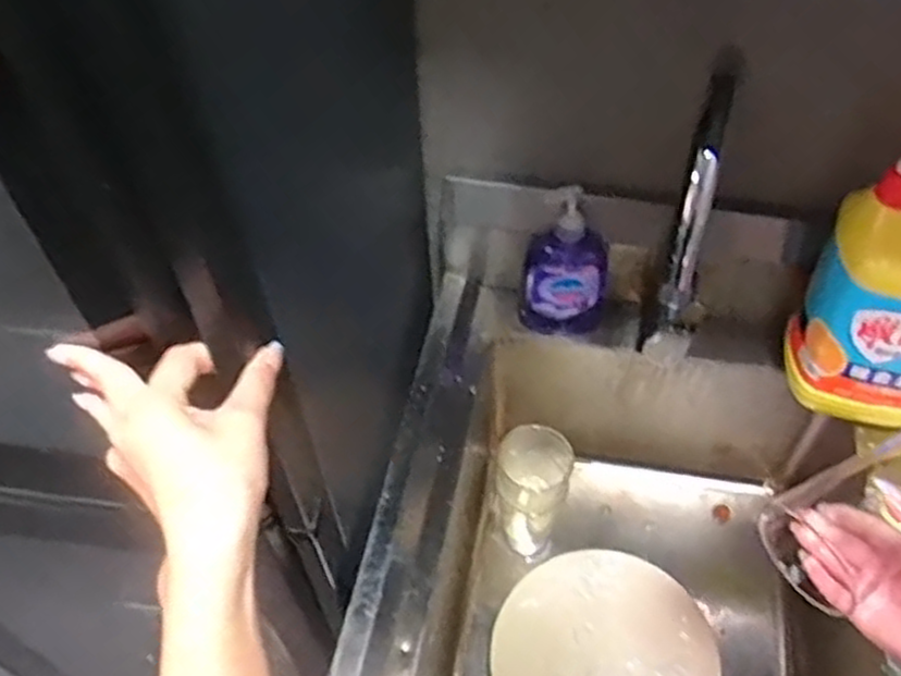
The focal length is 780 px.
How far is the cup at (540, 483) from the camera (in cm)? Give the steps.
Opposite edges: (544, 425), (514, 552)
Physical size ≈ 16.0 cm
Apparent size = √((544 − 514)² + (552 − 425)²) = 130 px
Depth = focal length × physical size / apparent size = 780 × 16.0 / 130 = 96.0 cm
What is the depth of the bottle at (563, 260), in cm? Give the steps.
Opposite edges: (573, 185), (558, 334)
Physical size ≈ 16.6 cm
Apparent size = √((573 − 558)² + (334 − 185)²) = 150 px
Depth = focal length × physical size / apparent size = 780 × 16.6 / 150 = 86.3 cm
